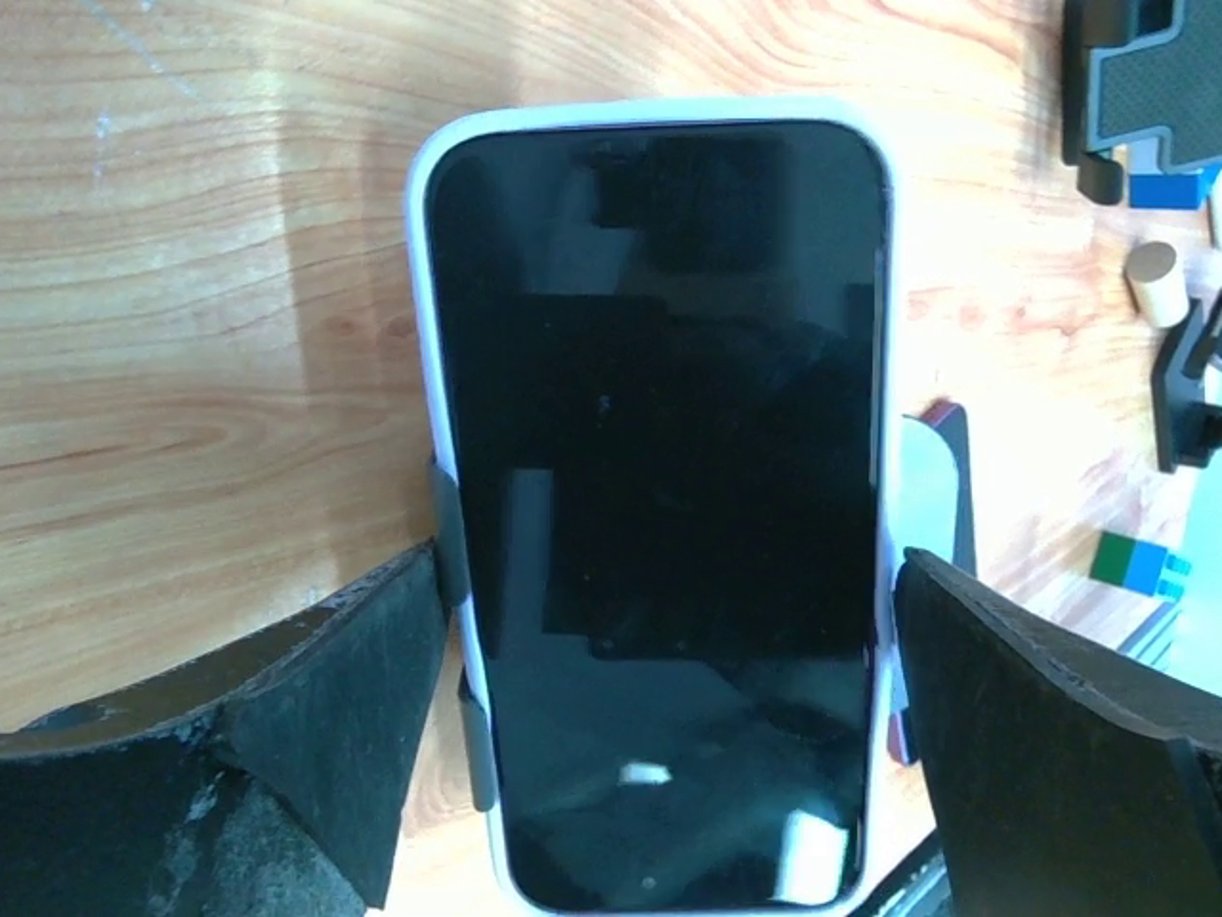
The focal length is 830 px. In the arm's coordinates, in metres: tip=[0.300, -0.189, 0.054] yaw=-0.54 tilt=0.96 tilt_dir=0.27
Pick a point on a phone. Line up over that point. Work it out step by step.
Phone: at (652, 237)
Spot straight below the gripper: (673, 563)
Error right in the picture ≈ -0.012 m
Error up in the picture ≈ 0.057 m
Picture right, in the arm's axes = (cos(yaw), sin(yaw)) = (cos(-0.54), sin(-0.54)) = (0.858, -0.514)
Picture up, in the arm's axes = (-sin(yaw), cos(yaw)) = (0.514, 0.858)
Move = error right * picture right + error up * picture up = -0.012 * (0.858, -0.514) + 0.057 * (0.514, 0.858) = (0.019, 0.055) m
Target = tip + move = (0.300, -0.189) + (0.019, 0.055) = (0.319, -0.134) m
Length of the move = sqrt(0.019^2 + 0.055^2) = 0.058 m
Lined up before the move (within 0.02 m)? 0.058 >= 0.02, so no
